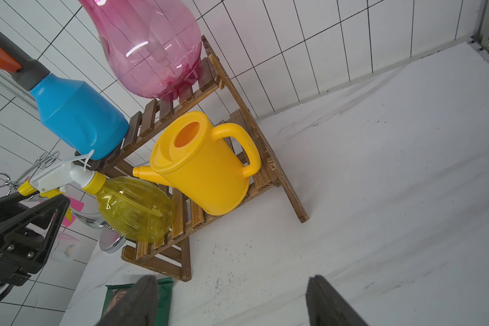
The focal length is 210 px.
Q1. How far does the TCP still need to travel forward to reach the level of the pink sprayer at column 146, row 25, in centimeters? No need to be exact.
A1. 23 centimeters

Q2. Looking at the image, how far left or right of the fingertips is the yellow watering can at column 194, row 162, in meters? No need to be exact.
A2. left 0.05 meters

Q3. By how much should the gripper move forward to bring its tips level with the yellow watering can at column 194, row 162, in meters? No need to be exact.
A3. 0.16 meters

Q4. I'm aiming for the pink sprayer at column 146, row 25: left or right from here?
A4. left

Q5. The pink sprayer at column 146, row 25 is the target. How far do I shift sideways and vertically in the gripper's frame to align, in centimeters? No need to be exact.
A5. left 11 centimeters, up 12 centimeters

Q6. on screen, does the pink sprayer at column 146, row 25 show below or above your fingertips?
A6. above

